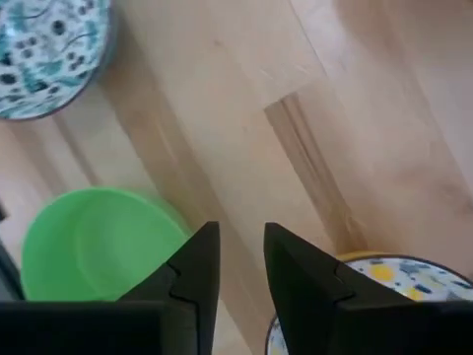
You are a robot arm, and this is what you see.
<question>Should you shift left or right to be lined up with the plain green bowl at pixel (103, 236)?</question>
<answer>left</answer>
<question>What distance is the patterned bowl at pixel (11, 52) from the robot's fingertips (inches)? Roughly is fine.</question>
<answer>8 in</answer>
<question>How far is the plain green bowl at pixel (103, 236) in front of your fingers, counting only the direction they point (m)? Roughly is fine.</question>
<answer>0.11 m</answer>
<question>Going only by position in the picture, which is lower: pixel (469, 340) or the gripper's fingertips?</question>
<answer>pixel (469, 340)</answer>
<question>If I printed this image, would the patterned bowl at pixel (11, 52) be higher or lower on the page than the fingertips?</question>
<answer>higher</answer>
